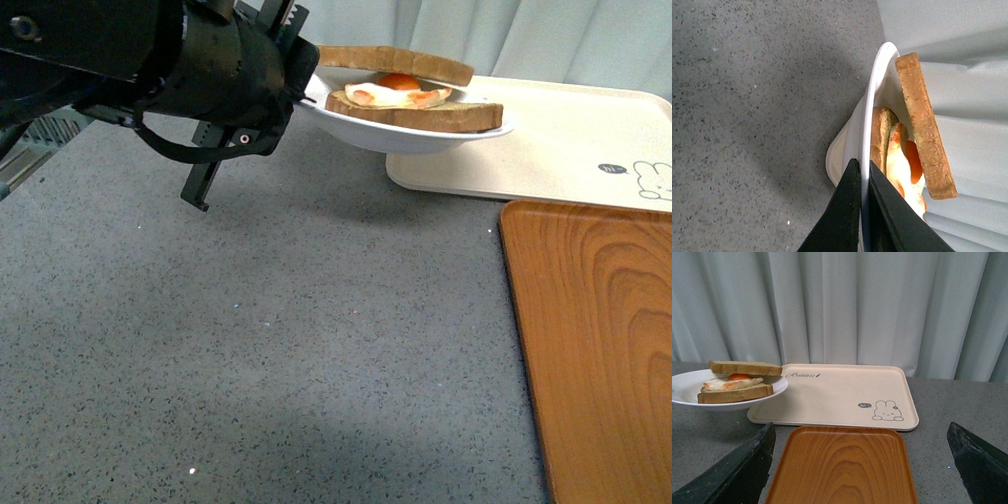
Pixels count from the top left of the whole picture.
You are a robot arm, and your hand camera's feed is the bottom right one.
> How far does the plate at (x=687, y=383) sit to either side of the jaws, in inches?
12 inches left.
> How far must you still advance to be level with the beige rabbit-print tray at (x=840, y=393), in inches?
15 inches.
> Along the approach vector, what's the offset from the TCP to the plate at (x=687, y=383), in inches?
11 inches.
